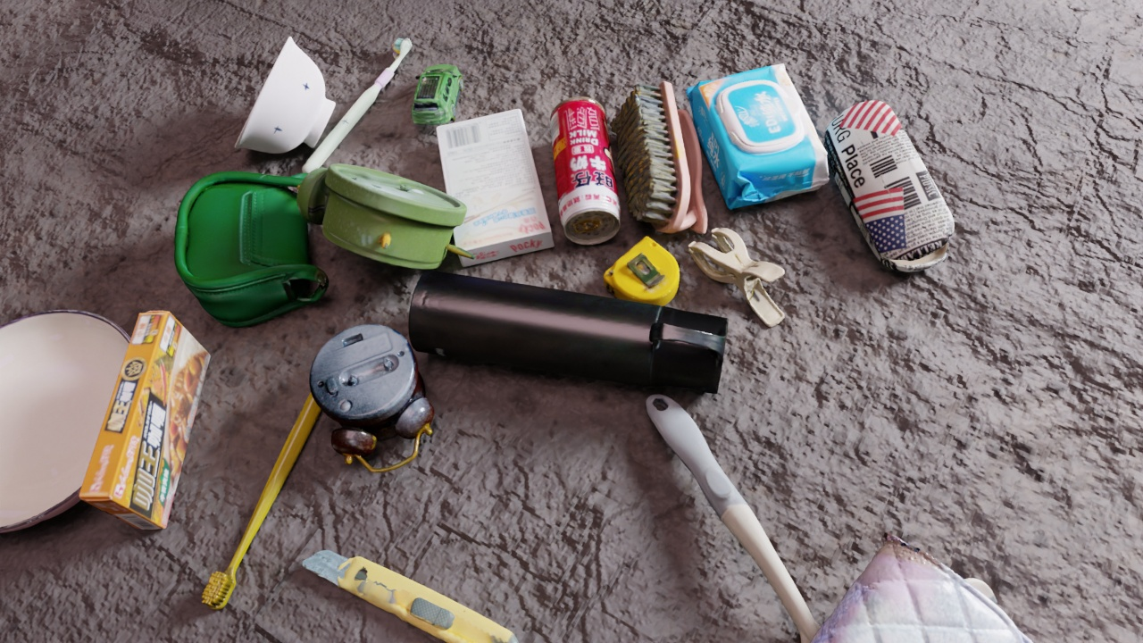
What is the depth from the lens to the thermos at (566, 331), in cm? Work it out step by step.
Opposite edges: (407, 313), (723, 361)
Physical size parallel to the image plane ≈ 24.7 cm
Size in pixels = √((723 - 407)² + (361 - 313)²) = 320 px
Focal length ≈ 820 px
Distance = focal length · physical size / size in pixels = 820 · 24.7 / 320 = 63.3 cm
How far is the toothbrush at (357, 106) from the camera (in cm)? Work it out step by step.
Opposite edges: (409, 39), (310, 172)
Physical size parallel to the image plane ≈ 16.9 cm
Size in pixels = √((409 - 310)² + (172 - 39)²) = 166 px
Distance = focal length · physical size / size in pixels = 820 · 16.9 / 166 = 83.5 cm
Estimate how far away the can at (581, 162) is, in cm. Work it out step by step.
Opposite edges: (577, 98), (594, 245)
Physical size parallel to the image plane ≈ 13.3 cm
Size in pixels = √((594 - 577)² + (245 - 98)²) = 148 px
Distance = focal length · physical size / size in pixels = 820 · 13.3 / 148 = 73.7 cm
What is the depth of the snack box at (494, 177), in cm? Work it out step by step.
Opposite edges: (476, 117), (507, 257)
Physical size parallel to the image plane ≈ 13.2 cm
Size in pixels = √((507 - 476)² + (257 - 117)²) = 143 px
Distance = focal length · physical size / size in pixels = 820 · 13.2 / 143 = 75.7 cm
